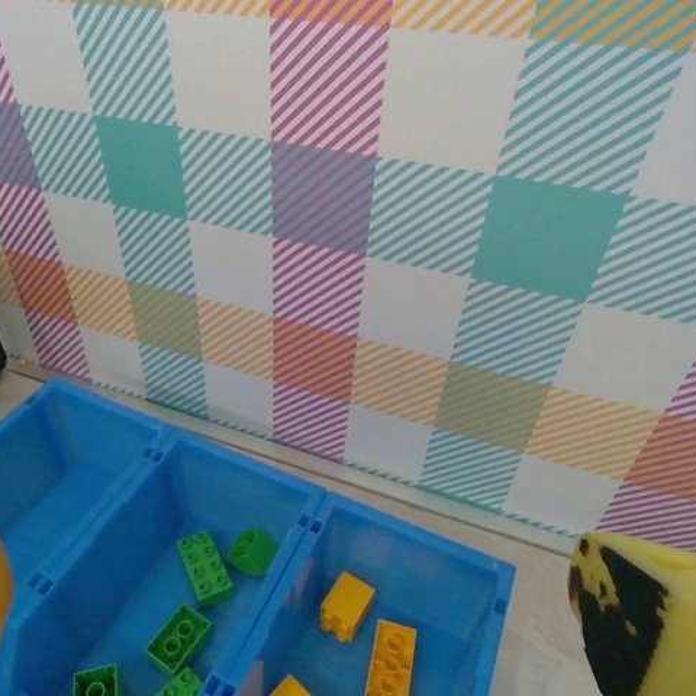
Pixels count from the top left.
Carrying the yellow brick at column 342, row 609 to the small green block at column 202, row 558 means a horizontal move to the left in the frame.
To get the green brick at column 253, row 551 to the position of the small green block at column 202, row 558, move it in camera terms 1.8 in left, 0.3 in down and 0.0 in back.
